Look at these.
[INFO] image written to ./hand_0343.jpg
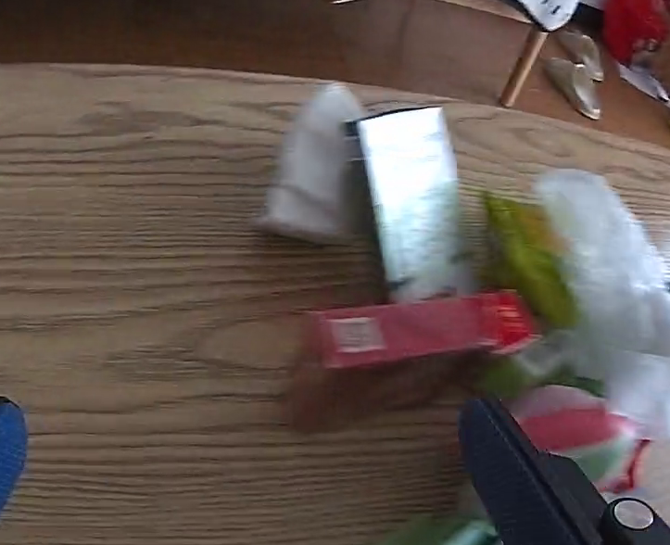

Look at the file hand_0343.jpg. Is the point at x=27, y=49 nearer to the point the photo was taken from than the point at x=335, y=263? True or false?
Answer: false
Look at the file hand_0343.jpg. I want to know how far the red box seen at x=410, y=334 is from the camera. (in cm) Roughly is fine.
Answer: 20 cm from the camera.
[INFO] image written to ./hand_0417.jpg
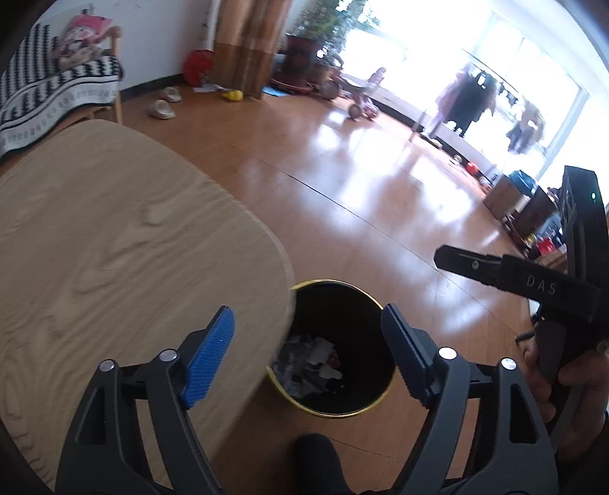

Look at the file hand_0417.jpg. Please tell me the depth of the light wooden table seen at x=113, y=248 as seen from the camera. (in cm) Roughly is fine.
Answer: It's roughly 14 cm from the lens.
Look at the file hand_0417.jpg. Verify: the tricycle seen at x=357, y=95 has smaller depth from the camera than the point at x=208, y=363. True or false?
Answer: false
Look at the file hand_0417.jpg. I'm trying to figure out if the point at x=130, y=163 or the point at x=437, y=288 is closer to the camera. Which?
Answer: That would be the point at x=130, y=163.
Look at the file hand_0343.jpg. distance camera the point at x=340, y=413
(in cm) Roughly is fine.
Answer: 23 cm or so.
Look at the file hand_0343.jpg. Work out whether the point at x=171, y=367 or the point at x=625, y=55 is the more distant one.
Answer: The point at x=625, y=55 is further away.
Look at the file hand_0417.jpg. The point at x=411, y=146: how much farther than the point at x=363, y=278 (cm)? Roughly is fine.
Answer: It's 122 cm farther away.
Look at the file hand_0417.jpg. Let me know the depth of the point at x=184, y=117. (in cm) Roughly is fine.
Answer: About 113 cm from the camera.
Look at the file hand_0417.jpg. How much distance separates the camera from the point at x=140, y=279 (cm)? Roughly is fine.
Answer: Estimated at 14 cm.
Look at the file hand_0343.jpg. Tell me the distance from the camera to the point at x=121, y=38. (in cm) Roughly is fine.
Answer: About 109 cm from the camera.
